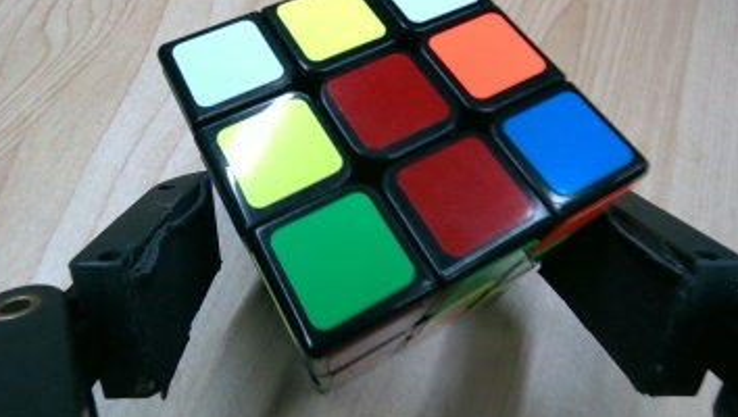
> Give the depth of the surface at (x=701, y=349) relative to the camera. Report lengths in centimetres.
6.8 cm
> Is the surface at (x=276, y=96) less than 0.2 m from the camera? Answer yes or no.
yes
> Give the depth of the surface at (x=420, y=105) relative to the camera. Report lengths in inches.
2.8 in
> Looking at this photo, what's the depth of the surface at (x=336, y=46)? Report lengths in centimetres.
7.4 cm
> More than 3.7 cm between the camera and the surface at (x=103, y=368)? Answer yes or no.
yes
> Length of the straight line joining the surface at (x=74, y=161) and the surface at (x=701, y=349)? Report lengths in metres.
0.149 m
